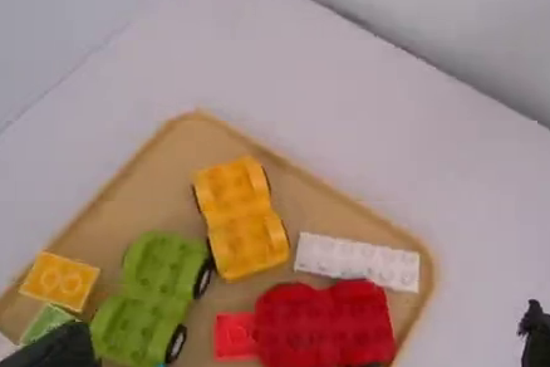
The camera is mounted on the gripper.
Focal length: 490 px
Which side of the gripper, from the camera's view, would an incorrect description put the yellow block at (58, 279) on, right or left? right
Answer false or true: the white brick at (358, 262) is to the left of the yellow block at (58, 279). false
